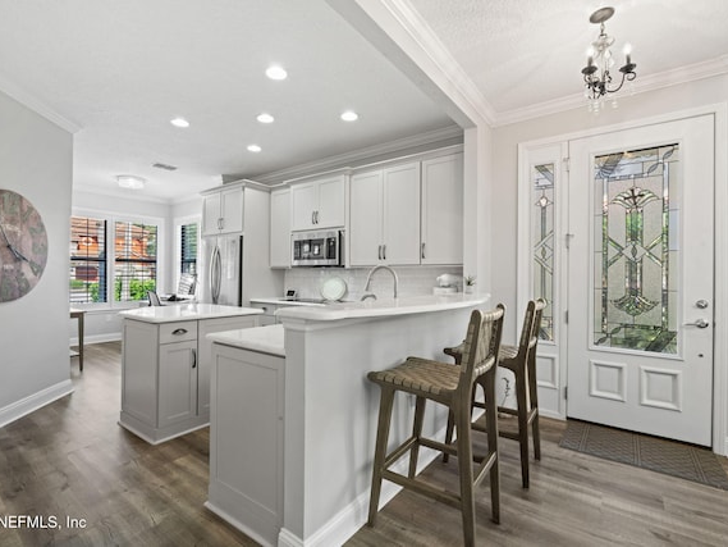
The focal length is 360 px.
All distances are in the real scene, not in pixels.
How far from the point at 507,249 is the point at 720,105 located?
1.67 meters

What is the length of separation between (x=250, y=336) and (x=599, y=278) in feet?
9.01

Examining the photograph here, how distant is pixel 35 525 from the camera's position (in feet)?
5.63

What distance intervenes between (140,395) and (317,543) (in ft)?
6.38

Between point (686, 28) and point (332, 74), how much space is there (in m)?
2.25

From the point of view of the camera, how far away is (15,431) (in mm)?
2764

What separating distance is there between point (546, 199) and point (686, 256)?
1.04 meters

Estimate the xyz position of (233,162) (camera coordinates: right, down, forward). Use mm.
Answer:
(-1784, -1520, 4935)

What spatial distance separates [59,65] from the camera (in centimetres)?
268

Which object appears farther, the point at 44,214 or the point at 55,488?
the point at 44,214

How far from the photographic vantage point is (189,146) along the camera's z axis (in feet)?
14.2

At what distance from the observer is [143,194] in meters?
6.85

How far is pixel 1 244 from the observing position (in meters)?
2.89

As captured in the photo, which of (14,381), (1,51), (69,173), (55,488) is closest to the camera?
(55,488)

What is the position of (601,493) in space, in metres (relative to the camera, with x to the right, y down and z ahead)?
(1.33, 1.23, 2.07)

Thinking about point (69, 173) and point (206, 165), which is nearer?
point (69, 173)

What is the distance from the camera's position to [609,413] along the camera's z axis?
2.93 metres

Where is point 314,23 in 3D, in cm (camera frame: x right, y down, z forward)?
(-31, -152, 222)

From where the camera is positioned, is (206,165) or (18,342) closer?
(18,342)

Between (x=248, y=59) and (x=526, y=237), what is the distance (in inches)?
104

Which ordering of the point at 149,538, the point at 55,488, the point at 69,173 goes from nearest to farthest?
the point at 149,538 < the point at 55,488 < the point at 69,173

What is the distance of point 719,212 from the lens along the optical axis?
2.57 m

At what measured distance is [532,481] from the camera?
218cm
